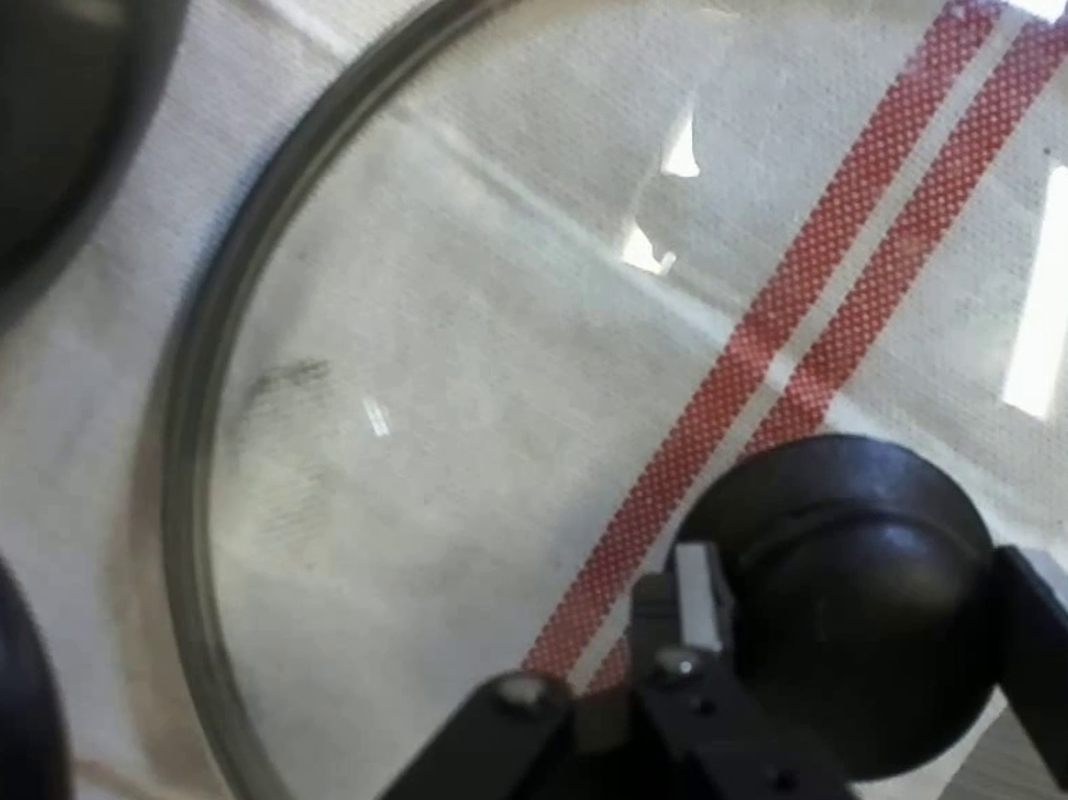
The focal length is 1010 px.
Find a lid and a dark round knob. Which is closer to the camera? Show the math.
Lid: at (445, 402), depth ≈ 20.0 cm
Dark round knob: at (869, 679), depth ≈ 15.6 cm
Depths: 15.6 < 20.0
Closer: dark round knob
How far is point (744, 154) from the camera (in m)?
0.191
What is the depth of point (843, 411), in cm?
20.3
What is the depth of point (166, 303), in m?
0.193
